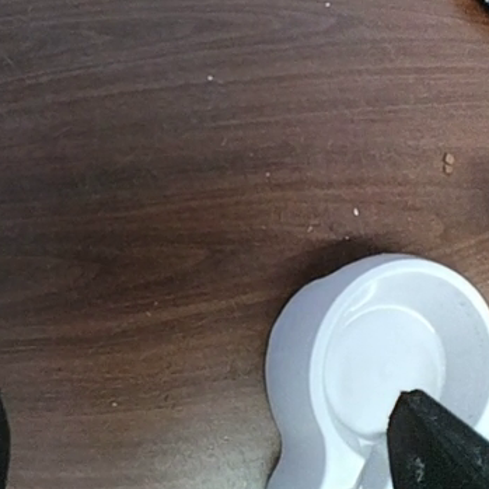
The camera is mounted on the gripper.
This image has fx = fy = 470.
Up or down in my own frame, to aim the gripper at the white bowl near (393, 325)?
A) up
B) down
B
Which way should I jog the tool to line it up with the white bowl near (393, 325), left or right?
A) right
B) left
A
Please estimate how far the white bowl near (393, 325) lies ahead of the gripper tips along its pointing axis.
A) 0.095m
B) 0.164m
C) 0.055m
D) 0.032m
B
